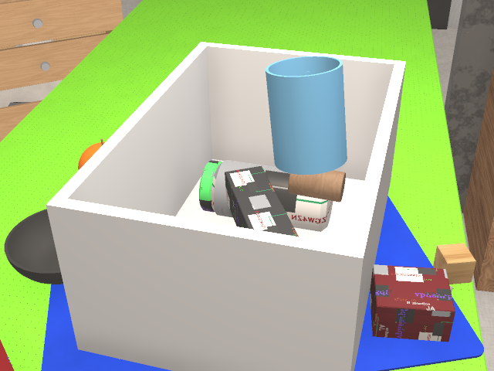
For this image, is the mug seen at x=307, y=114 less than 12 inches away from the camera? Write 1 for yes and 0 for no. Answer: 0
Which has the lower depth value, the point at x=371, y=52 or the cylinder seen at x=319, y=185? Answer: The cylinder seen at x=319, y=185
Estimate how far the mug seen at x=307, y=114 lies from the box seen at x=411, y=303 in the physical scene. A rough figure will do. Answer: 8 inches
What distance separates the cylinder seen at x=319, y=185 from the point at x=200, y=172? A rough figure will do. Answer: 9 inches
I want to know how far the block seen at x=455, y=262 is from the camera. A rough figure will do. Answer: 27 inches
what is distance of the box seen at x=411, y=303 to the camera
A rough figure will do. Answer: 24 inches
